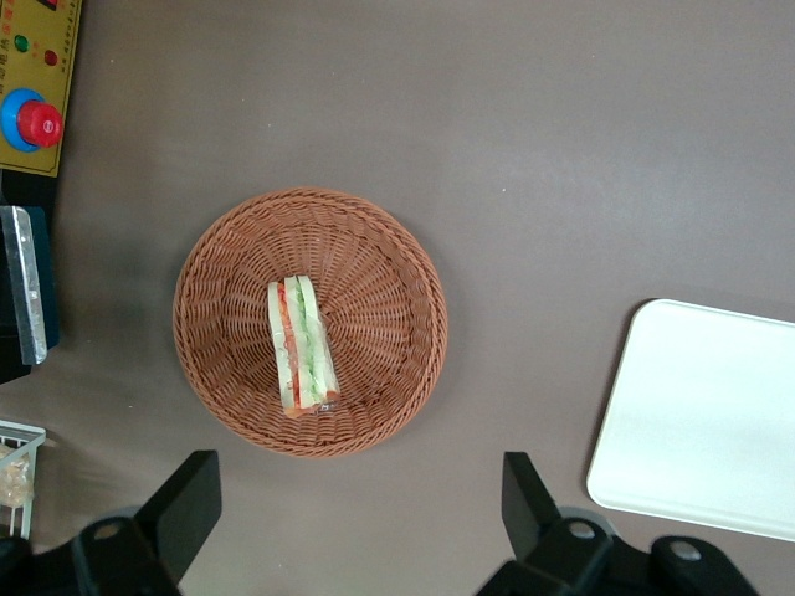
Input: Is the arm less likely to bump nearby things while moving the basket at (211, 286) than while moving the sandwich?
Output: no
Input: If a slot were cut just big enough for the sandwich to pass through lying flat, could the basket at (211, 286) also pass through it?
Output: no
